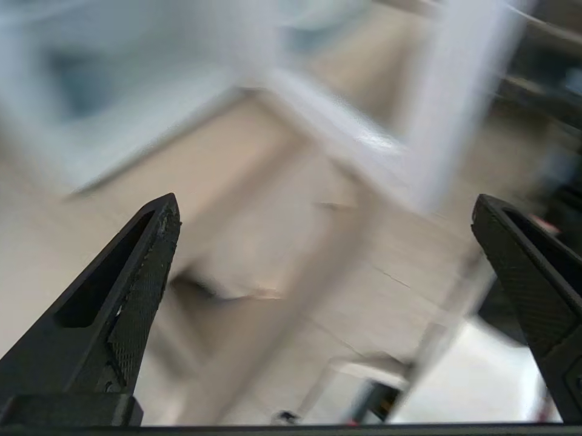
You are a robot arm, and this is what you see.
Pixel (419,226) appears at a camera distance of 65 inches.
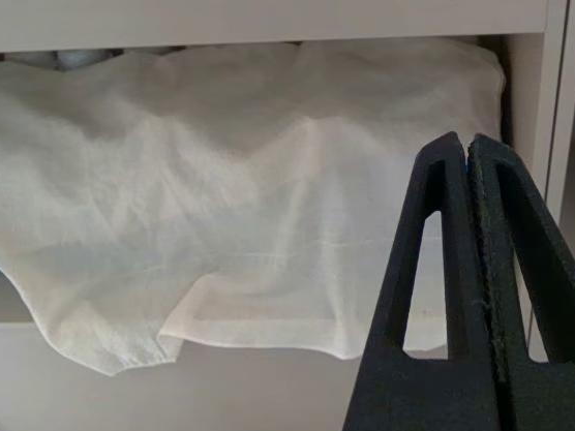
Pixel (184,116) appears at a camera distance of 32 inches.
